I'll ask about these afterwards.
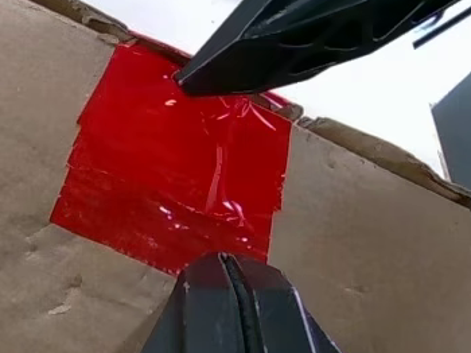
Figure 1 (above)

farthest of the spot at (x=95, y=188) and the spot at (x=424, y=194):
The spot at (x=424, y=194)
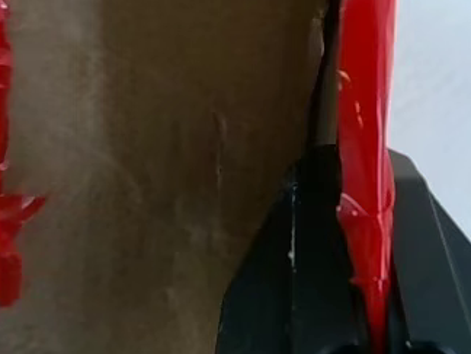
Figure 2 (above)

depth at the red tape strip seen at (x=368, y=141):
6 cm
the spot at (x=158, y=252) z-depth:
9 cm
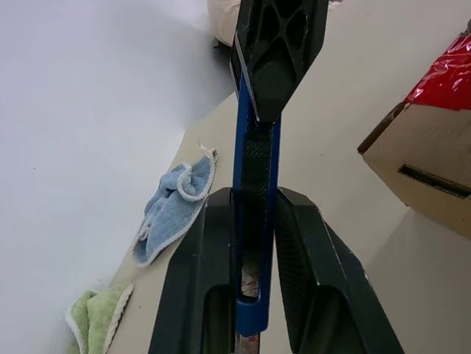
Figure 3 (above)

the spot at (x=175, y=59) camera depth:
82 cm
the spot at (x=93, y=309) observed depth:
44 cm
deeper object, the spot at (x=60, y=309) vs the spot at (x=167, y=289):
The spot at (x=60, y=309)
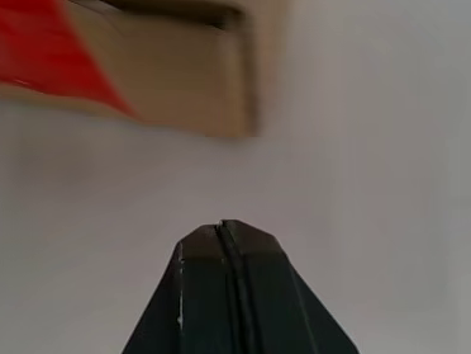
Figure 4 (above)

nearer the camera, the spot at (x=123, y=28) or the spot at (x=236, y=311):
The spot at (x=236, y=311)
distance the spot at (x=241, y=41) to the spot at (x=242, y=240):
6 cm
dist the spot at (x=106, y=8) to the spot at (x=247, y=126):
6 cm
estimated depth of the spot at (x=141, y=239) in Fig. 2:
9 cm
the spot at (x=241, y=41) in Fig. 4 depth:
12 cm
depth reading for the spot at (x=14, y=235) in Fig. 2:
8 cm
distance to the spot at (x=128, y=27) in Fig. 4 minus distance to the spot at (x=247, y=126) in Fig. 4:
-4 cm
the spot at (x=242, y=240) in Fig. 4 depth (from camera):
8 cm
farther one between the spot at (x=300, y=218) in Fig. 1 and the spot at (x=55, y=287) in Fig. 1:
The spot at (x=300, y=218) in Fig. 1
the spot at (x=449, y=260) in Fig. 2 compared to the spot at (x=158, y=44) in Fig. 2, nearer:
The spot at (x=449, y=260) in Fig. 2
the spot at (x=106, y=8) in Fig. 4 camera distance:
11 cm
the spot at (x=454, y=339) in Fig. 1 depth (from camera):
12 cm
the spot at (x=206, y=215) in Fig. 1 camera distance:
11 cm
